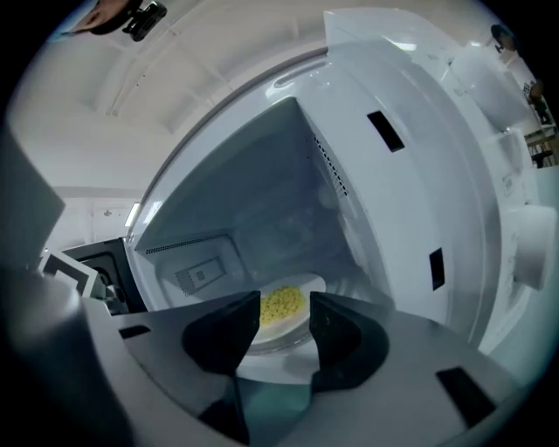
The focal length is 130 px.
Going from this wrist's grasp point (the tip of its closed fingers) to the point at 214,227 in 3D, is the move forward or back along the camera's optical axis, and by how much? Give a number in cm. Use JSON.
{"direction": "forward", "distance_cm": 17.7}

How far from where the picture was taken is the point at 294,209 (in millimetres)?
341

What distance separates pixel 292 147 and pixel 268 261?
32.4cm

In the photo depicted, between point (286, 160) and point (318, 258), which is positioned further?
point (318, 258)

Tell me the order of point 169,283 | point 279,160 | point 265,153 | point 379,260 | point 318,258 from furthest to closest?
point 318,258 > point 169,283 > point 279,160 > point 265,153 > point 379,260

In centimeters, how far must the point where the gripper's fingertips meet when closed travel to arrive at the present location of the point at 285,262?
26.5

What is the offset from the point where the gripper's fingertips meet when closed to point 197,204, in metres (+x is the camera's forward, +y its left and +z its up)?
(0.033, 0.092, 0.077)

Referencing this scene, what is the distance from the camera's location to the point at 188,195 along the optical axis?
0.113 meters

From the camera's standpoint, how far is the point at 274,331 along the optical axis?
12.3 cm

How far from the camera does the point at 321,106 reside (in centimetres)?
5.6

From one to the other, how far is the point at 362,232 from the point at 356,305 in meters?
0.045

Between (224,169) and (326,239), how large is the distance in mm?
290

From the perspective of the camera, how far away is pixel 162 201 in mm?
100

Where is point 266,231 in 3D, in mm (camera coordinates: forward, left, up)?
(372, 41, -19)

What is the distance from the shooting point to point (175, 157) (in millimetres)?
89

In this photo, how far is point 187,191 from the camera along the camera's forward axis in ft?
0.344

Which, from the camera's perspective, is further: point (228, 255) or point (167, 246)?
point (228, 255)

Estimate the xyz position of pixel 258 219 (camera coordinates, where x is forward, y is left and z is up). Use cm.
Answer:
(37.3, 6.4, 1.6)

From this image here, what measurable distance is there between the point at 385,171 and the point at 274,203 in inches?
11.44

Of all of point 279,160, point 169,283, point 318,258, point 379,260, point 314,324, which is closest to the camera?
point 379,260

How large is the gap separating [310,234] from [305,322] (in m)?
0.239

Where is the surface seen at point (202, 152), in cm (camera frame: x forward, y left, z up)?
(8.0, 5.7, 5.3)

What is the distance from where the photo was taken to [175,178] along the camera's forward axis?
0.091m

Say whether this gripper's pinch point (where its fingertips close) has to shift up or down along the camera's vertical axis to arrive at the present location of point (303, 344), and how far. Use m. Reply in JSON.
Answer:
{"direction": "down", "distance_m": 0.067}

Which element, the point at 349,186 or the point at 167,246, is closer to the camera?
the point at 349,186

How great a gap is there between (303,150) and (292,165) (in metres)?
0.029

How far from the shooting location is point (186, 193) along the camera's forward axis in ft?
0.350
